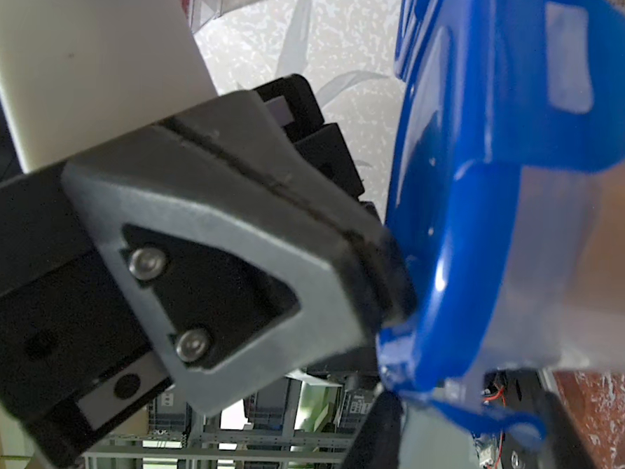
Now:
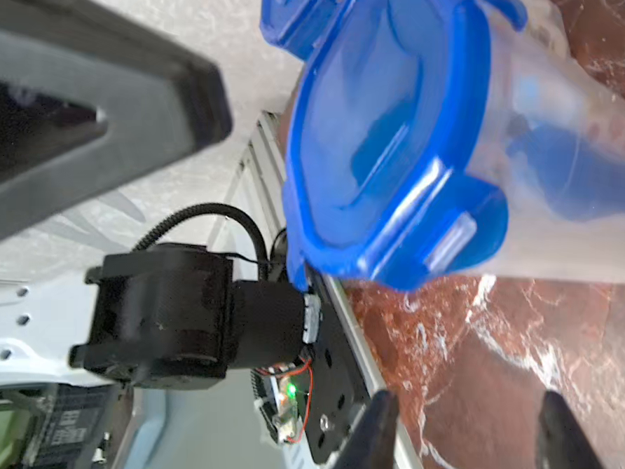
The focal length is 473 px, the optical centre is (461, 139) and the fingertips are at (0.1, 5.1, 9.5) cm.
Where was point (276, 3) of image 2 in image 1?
[402, 35]
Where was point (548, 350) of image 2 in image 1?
out of view
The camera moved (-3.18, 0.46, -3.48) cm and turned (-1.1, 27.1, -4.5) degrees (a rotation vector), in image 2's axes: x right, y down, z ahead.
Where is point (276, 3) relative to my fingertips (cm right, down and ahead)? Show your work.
Same point in image 1: (402, 35)
Lens distortion: small
Corrected for the turn = (402, 35) rotated by (1.1, -27.1, 4.5) degrees = (150, -11)
Parallax in x = 150 − 276 = -126 px
Pixels from centre = 150 − 461 = -311 px
Depth = (focal length × move right − pixels from centre × move ahead) ÷ parallax = (473 × (-3.18) − (-311) × (-3.48)) ÷ (-126) = (-1504.14 − 1082.28) ÷ (-126) = -2586.42 ÷ (-126) = 20.5 cm
Right of the camera ≈ -8.0 cm
Down from the camera ≈ -5.5 cm
From the fingertips = (right, down, depth) − fingertips = (-8.0, -5.5, 20.5) − (0.1, 5.1, 9.5) = (-8.1, -10.6, 11.0) cm
Would the fingertips close on that exact spot? no
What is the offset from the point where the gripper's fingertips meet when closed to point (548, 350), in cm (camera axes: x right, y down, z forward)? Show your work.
Same point in image 1: out of view, so can't triangulate
Estimated depth ≈ 23.6 cm
Right of the camera ≈ 4.3 cm
Down from the camera ≈ 9.8 cm
From the fingertips = (right, down, depth) − fingertips = (4.3, 9.8, 23.6) − (0.1, 5.1, 9.5) = (4.2, 4.7, 14.1) cm
Would the fingertips close on that exact spot? no
